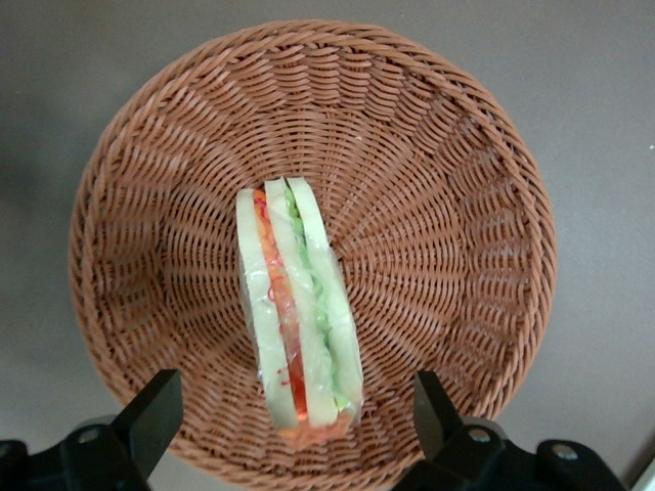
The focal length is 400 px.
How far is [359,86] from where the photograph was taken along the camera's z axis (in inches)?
9.65

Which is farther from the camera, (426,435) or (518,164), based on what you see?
(518,164)

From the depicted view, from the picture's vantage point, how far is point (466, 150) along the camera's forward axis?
0.246 m

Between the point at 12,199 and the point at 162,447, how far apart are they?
0.832 ft

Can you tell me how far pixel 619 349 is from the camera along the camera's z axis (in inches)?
11.93

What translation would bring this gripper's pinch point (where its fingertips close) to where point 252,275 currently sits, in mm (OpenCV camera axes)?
(-30, -39, 49)

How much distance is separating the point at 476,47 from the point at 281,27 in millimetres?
140

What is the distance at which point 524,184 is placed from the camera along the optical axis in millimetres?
226

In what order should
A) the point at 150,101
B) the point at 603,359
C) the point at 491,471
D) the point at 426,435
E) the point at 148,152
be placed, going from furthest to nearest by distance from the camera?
the point at 603,359 → the point at 148,152 → the point at 150,101 → the point at 426,435 → the point at 491,471

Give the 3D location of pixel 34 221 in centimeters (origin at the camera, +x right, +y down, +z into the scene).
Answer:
(-21.6, -2.2, 28.8)

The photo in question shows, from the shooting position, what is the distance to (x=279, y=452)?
270 millimetres

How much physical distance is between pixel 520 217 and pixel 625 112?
130mm

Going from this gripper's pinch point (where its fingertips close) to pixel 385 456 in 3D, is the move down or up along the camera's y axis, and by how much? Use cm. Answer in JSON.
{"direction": "down", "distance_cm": 8.3}

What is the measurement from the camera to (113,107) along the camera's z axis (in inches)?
10.92

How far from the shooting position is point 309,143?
265 millimetres

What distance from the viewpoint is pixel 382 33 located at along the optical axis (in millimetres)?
219

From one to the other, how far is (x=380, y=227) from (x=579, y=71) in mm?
178

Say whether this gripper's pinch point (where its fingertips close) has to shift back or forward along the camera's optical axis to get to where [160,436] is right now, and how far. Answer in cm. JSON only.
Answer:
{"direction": "back", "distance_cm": 3.4}

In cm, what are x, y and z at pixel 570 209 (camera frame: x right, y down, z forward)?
(17.5, -3.0, 28.8)

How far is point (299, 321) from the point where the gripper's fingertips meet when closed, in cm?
3.5

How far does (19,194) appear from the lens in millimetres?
285

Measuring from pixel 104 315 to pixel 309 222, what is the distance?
0.469 feet

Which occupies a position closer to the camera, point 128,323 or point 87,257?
point 87,257

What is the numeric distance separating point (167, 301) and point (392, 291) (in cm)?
16.1

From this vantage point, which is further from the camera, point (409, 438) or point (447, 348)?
point (447, 348)

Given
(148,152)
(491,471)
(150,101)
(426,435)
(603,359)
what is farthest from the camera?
(603,359)

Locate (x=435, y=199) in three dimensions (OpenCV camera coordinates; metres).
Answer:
(0.072, -0.035, 0.271)
